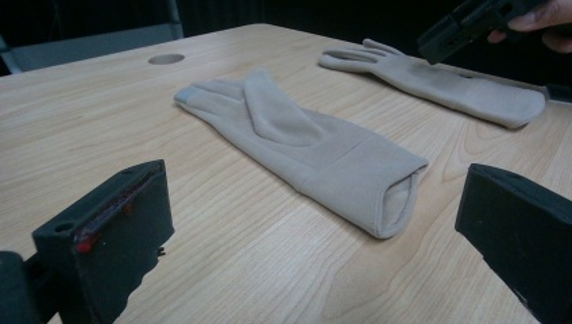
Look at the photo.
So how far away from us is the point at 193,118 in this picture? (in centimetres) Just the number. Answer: 27.5
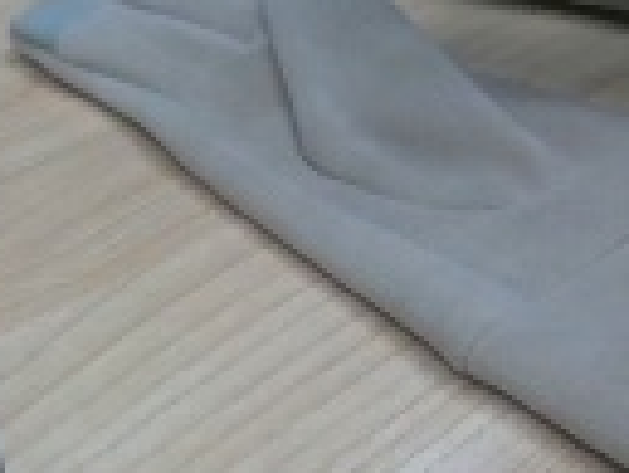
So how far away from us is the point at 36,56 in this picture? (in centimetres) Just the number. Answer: 29.6
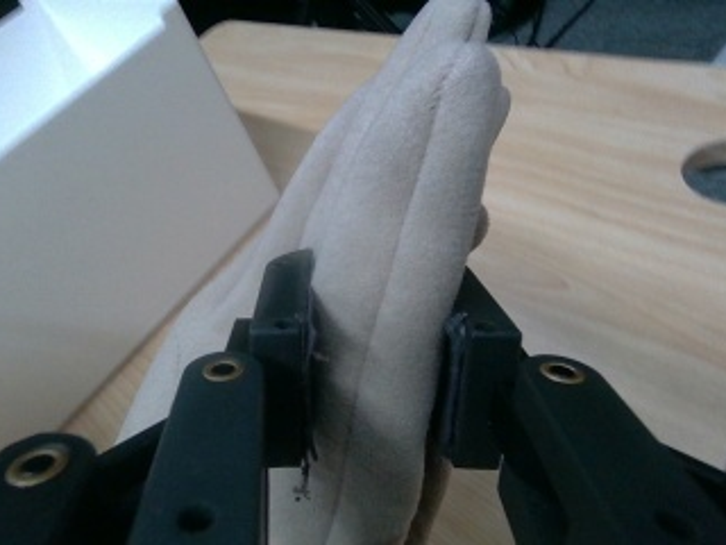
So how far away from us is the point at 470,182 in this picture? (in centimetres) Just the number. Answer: 8.1
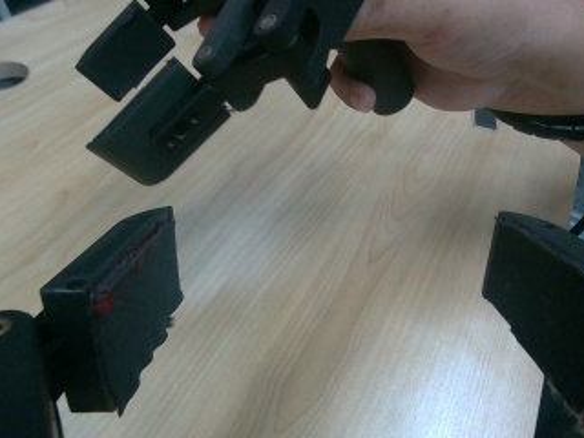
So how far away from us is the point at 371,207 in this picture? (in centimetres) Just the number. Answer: 31.5
